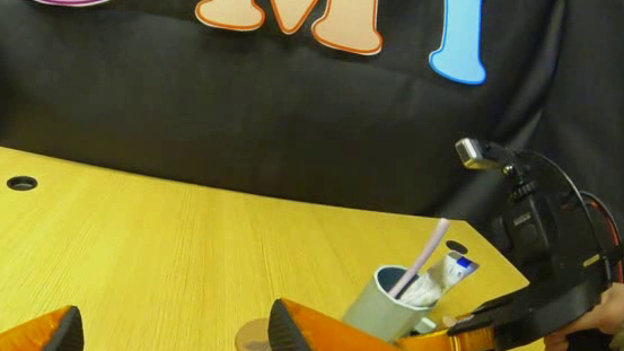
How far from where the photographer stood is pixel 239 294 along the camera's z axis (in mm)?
422

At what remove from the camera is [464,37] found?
0.70 metres

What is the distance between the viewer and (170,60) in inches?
21.26

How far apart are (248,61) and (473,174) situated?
63.5 centimetres

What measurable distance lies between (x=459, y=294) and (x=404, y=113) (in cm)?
40.7

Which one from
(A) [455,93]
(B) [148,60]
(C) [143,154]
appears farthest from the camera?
(A) [455,93]

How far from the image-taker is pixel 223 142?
2.121 feet

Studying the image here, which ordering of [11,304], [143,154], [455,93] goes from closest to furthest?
[11,304] → [143,154] → [455,93]

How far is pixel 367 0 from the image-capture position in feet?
1.97

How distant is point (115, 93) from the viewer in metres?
0.54

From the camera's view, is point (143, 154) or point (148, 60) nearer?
point (148, 60)

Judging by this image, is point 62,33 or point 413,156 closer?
point 62,33

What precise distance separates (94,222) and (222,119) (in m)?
0.30

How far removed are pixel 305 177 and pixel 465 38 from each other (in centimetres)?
49.9

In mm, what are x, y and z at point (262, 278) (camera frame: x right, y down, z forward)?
(-60, 158, 470)

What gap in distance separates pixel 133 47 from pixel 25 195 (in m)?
0.34

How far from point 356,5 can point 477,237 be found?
0.66 metres

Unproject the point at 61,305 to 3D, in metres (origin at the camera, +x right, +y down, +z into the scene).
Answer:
(-0.244, 0.163, 0.286)

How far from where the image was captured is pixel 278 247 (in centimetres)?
55.8

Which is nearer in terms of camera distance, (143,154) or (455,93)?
(143,154)

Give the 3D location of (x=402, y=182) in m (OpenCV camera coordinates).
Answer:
(0.209, 0.019, 0.809)

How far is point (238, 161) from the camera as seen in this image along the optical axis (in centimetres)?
67.4

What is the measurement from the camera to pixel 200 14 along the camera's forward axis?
20.26 inches
